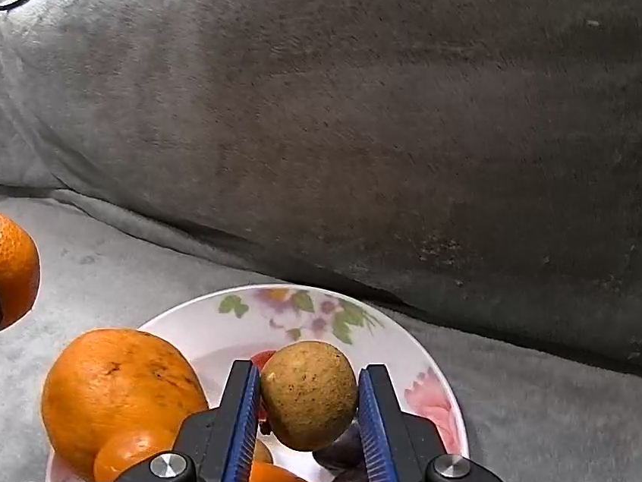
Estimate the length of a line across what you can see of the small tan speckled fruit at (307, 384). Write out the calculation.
True size ≈ 2.9 cm
Endpoints: (296, 342), (324, 446)
Size in pixels = √((324 − 296)² + (446 − 342)²) = 108 px
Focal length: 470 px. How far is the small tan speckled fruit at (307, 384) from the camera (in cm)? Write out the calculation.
Depth = focal length × true size ÷ size in pixels = 470 × 2.9 ÷ 108 = 12.6 cm
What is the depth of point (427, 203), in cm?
18.5
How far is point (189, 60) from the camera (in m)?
0.19
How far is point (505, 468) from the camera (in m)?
0.17
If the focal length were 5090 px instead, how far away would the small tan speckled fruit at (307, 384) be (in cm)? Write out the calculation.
Depth = focal length × true size ÷ size in pixels = 5090 × 2.9 ÷ 108 = 136.7 cm
